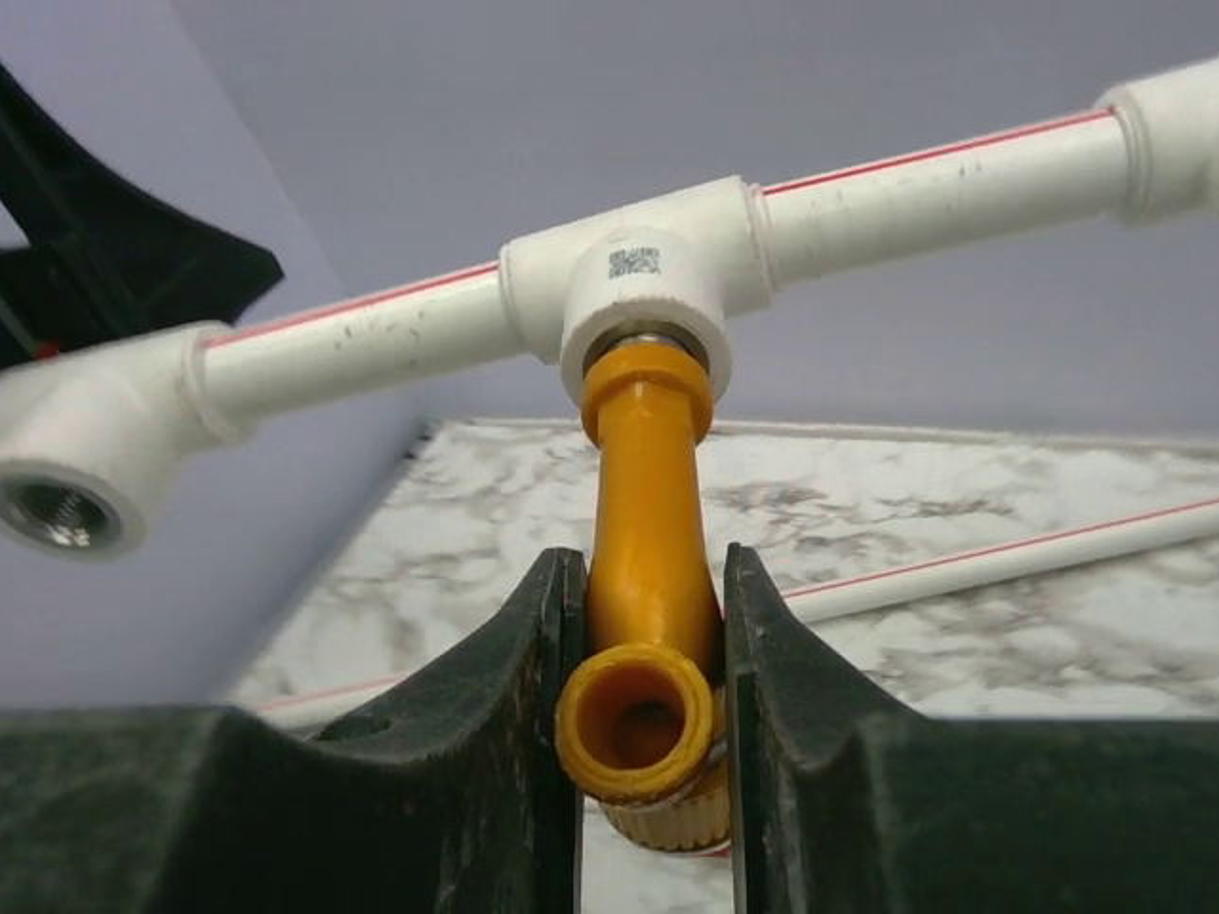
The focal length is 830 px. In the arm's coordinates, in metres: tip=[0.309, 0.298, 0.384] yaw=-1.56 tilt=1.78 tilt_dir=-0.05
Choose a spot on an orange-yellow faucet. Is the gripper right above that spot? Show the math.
Orange-yellow faucet: at (640, 699)
Where the gripper would land: (659, 565)
Gap right in the picture ≈ 0.003 m
Gap up in the picture ≈ -0.038 m
Picture right, in the arm's axes = (cos(yaw), sin(yaw)) = (cos(-1.56), sin(-1.56)) = (0.011, -1.000)
Picture up, in the arm's axes = (-sin(yaw), cos(yaw)) = (1.000, 0.011)
Move = gap right × picture right + gap up × picture up = 0.003 × (0.011, -1.000) + (-0.038) × (1.000, 0.011) = (-0.038, -0.003) m
Target = tip + move = (0.309, 0.298) + (-0.038, -0.003) = (0.271, 0.295) m
Length of the move = √((-0.038)² + (-0.003)²) = 0.038 m
Lined up (within 0.02 m)? 0.038 ≥ 0.02, so no
